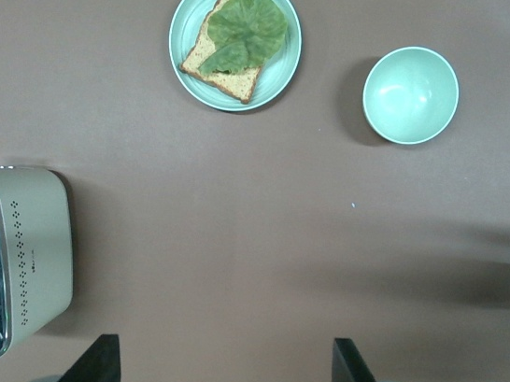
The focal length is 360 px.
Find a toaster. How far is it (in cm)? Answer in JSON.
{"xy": [8, 216], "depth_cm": 45.2}
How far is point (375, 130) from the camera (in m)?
0.572
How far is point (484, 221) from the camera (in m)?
0.585
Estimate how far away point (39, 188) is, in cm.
52.5
